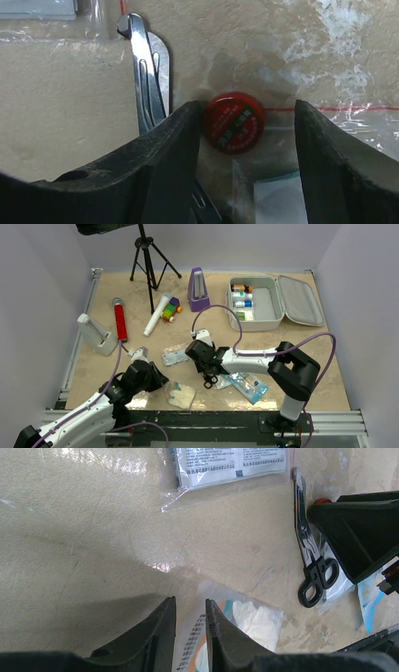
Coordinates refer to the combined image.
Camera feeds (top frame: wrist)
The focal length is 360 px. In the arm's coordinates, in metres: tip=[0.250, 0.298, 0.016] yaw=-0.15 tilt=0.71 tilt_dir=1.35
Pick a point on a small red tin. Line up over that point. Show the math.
Small red tin: pixel (235, 122)
Where the gripper would land: (245, 109)
Offset right in the picture: about -0.005 m
Offset up in the picture: about -0.005 m
Picture right, in the arm's axes = (cos(yaw), sin(yaw)) = (cos(-0.15), sin(-0.15)) = (0.989, -0.149)
Picture up, in the arm's axes = (-sin(yaw), cos(yaw)) = (0.149, 0.989)
Move = offset right * picture right + offset up * picture up = -0.005 * (0.989, -0.149) + (-0.005) * (0.149, 0.989) = (-0.006, -0.004) m
Target = tip + move = (0.250, 0.298) + (-0.006, -0.004) = (0.244, 0.294) m
Length of the move = sqrt((-0.006)^2 + (-0.004)^2) = 0.007 m
Lined up already (within 0.02 m)? 0.007 < 0.02, so yes
